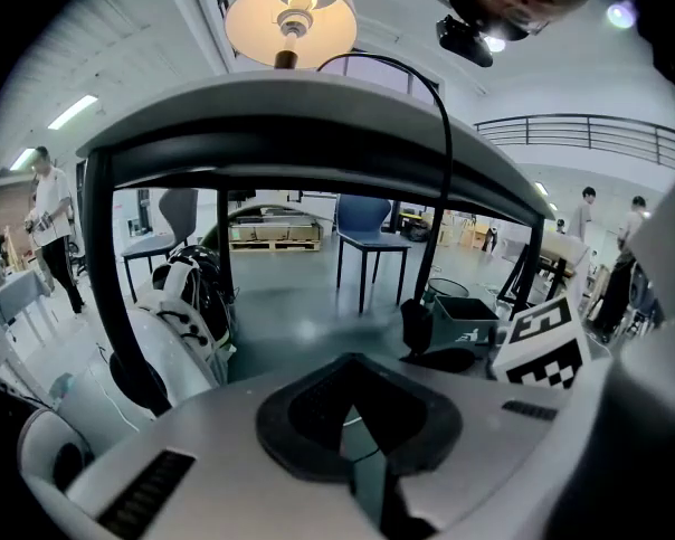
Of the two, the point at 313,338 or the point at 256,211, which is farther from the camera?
the point at 256,211

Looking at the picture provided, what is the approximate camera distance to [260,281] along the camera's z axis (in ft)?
4.354

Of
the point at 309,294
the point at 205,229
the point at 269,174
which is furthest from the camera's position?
the point at 205,229

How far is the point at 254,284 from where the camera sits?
1.259 meters

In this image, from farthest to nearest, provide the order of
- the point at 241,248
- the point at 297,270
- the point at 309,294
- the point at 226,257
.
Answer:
the point at 241,248 → the point at 297,270 → the point at 309,294 → the point at 226,257

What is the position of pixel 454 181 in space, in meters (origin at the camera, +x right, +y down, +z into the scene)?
(0.164, -0.127, 0.192)

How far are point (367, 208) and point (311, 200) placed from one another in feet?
6.111

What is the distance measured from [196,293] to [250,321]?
0.436m

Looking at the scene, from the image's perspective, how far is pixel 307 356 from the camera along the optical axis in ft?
2.304

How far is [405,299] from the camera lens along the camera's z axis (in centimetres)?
120.0

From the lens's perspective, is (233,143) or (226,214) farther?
(226,214)

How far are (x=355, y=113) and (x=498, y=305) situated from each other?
1.803m

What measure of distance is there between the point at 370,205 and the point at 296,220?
125.4cm

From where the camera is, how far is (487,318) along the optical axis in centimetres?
57.1

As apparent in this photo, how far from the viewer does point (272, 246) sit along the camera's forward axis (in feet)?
6.857

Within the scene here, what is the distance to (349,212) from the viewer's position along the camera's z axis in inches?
44.27

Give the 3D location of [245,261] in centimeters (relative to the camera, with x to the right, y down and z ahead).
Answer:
(-99.7, -9.7, 171.0)

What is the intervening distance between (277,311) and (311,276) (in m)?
0.538

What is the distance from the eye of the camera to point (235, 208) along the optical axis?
8.541 feet

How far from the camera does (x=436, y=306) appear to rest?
2.125 feet

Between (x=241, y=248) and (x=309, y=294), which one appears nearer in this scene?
(x=309, y=294)

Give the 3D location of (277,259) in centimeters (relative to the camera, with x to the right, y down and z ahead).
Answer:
(-65.6, -11.0, 180.1)

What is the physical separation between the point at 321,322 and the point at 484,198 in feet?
2.907
